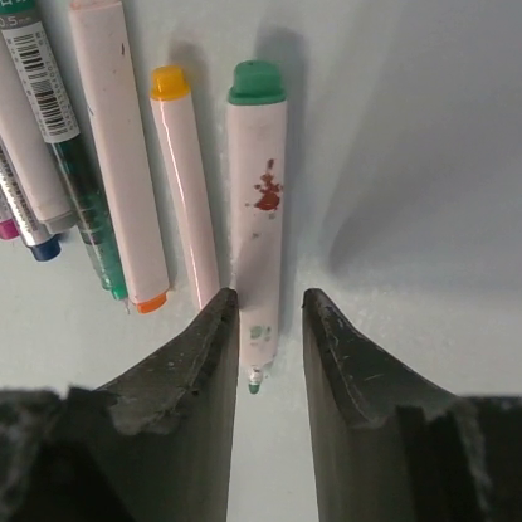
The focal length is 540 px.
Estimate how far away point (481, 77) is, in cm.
10.9
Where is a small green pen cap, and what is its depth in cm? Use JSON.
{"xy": [257, 89], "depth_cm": 11.6}
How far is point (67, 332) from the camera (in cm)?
21.0
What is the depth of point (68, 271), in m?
0.188
